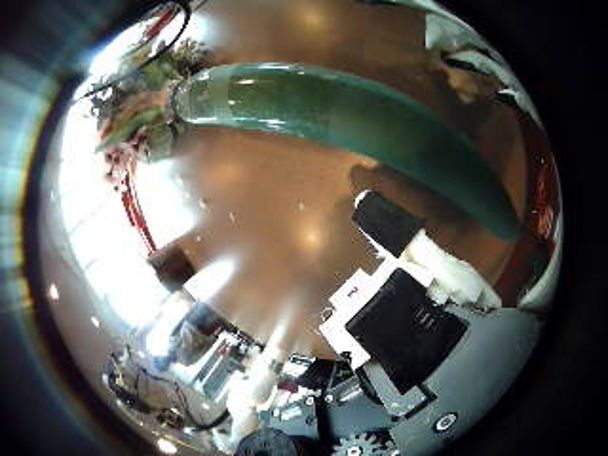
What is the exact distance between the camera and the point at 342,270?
12.5cm

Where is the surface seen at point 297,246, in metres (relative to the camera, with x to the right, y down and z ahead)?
(-0.002, 0.020, 0.132)

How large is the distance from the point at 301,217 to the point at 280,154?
51 mm

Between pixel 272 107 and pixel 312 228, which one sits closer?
pixel 272 107

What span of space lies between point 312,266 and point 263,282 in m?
0.091

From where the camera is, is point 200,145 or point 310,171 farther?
point 200,145

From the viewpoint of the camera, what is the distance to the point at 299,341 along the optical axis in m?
0.269

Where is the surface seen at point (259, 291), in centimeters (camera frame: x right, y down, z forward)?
(-6.3, 10.6, 21.0)

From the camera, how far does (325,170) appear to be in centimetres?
9.1

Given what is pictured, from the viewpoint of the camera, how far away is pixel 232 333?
12.137 ft

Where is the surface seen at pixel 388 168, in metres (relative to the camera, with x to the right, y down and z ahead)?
(0.055, -0.034, 0.075)

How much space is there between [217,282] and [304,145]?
0.315 meters

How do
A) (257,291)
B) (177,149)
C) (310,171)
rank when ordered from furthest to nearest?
(257,291)
(177,149)
(310,171)

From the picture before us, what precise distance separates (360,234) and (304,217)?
45 mm

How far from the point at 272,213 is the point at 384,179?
9.2cm

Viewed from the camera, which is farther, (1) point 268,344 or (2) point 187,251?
(1) point 268,344

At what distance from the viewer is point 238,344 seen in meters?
3.708

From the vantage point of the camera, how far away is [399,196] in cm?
7.9

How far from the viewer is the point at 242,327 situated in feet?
1.385

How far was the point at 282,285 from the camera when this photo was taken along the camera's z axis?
176mm

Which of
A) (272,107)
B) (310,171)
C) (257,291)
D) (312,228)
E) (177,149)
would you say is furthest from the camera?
(257,291)

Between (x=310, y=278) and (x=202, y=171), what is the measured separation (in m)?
0.170

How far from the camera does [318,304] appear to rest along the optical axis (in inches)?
6.57
